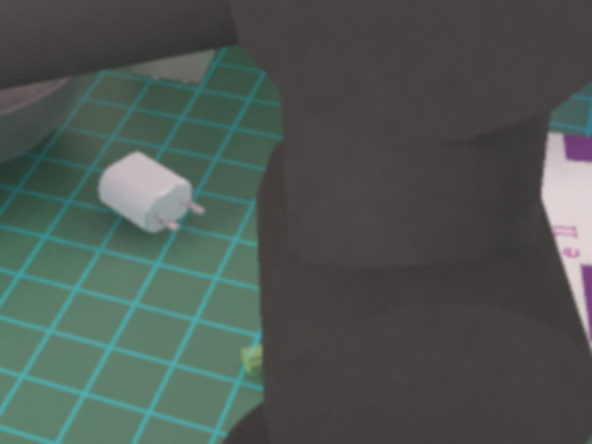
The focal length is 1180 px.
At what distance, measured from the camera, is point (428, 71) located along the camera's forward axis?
11.28 inches

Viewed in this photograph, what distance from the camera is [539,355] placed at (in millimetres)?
350

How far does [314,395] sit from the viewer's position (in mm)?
357

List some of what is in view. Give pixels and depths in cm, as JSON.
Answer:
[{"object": "charger", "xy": [146, 193], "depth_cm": 62.5}]

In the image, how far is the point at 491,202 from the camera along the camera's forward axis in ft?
1.114
